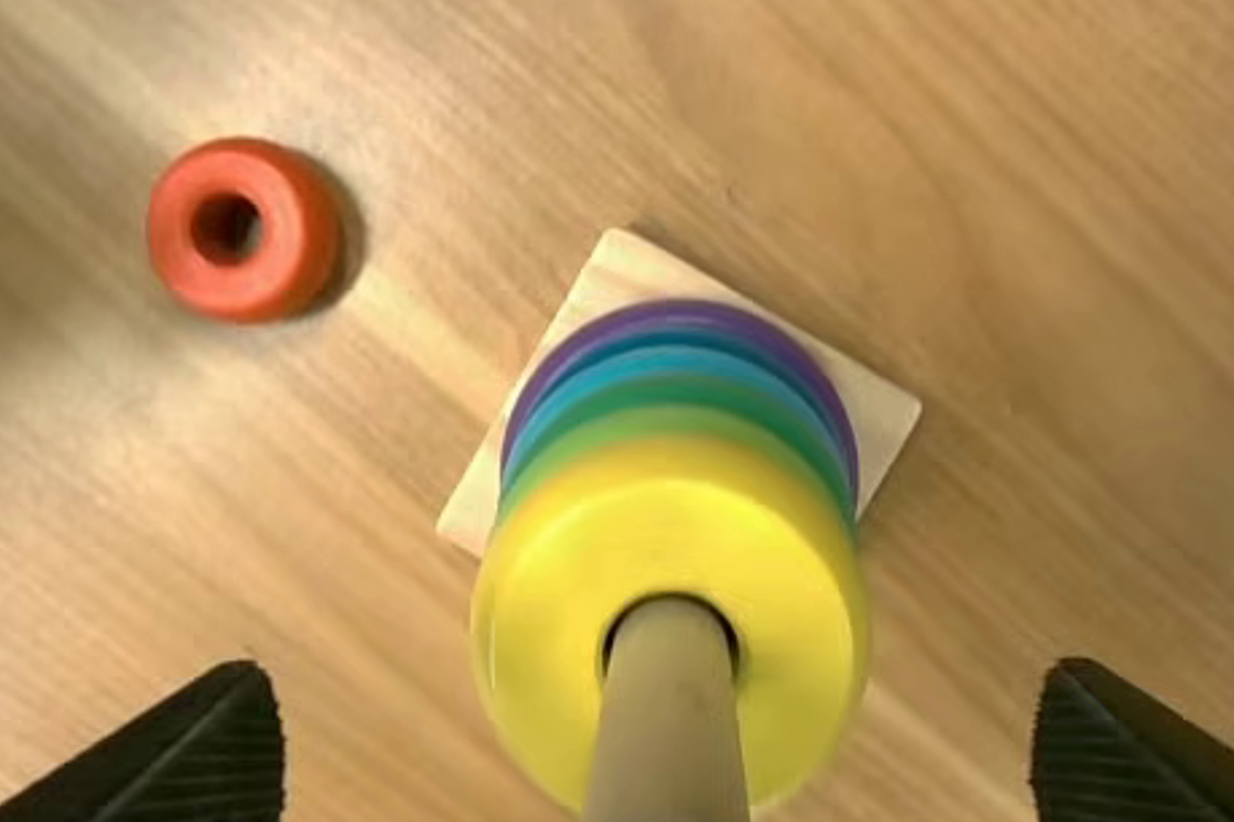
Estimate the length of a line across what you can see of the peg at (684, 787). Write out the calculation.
True size: about 1.5 cm
Opposite edges: (590, 787), (743, 787)
Size in pixels = 743 - 590 = 153 px
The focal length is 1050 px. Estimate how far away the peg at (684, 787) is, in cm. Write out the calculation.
Depth = focal length * true size / size in pixels = 1050 * 1.5 / 153 = 10.3 cm
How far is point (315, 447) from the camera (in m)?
0.263
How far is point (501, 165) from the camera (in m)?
0.256
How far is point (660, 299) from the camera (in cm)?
23.3
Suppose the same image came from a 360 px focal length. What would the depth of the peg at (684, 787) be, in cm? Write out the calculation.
Depth = focal length * true size / size in pixels = 360 * 1.5 / 153 = 3.5 cm
